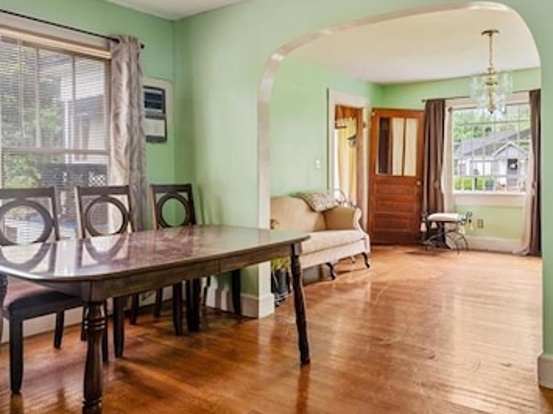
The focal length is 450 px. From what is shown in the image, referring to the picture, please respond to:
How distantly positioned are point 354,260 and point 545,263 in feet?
11.7

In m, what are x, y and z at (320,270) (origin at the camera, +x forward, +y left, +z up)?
(5.09, -0.52, -0.70)

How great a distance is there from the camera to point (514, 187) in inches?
241

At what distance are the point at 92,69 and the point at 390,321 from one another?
3074 millimetres

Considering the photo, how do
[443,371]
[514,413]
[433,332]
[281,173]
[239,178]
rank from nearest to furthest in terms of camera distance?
[514,413]
[443,371]
[433,332]
[239,178]
[281,173]

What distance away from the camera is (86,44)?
3.68 metres

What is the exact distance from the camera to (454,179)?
22.0 ft

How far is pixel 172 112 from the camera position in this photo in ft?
14.0

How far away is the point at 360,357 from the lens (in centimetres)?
277

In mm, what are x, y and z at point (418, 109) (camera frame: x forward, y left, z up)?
(6761, -2257, 1545)

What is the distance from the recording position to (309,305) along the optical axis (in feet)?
12.8

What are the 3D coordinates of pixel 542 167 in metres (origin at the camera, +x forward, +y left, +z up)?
(2.21, -1.43, 0.21)

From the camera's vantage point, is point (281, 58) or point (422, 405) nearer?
point (422, 405)

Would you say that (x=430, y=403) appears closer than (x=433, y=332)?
Yes

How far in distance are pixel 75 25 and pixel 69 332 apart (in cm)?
227

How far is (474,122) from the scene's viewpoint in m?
6.46

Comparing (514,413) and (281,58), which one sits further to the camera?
(281,58)

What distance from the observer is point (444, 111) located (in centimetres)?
651

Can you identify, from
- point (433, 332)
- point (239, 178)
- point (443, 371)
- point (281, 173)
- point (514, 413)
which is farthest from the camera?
point (281, 173)

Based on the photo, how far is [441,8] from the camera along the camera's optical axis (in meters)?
2.51

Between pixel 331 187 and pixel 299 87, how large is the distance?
1475 millimetres

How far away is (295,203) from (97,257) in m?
3.19

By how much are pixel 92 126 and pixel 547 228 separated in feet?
11.1
